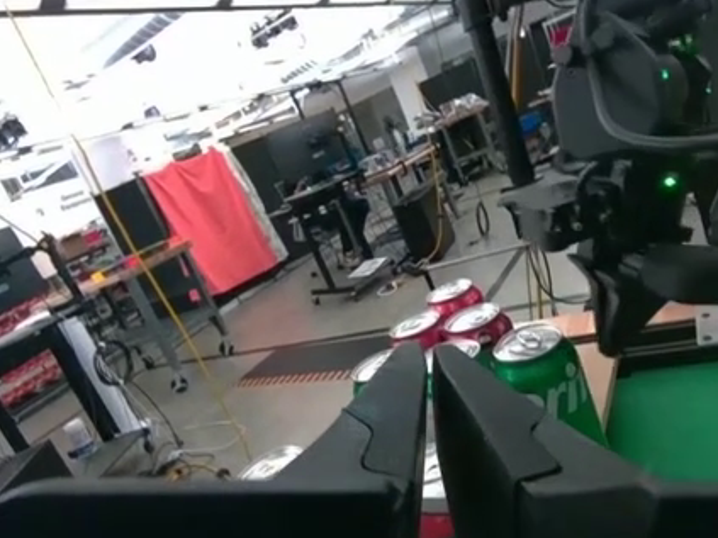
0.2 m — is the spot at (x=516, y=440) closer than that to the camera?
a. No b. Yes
b.
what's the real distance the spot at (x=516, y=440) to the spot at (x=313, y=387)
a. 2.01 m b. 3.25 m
b.
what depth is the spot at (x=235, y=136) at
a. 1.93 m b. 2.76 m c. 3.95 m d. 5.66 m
d.
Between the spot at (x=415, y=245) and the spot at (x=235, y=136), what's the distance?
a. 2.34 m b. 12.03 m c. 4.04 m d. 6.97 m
a.
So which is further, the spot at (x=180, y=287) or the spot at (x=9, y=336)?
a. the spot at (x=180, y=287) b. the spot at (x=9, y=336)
a.
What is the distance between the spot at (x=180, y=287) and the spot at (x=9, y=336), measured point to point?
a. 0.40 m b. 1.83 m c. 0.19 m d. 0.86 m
b.
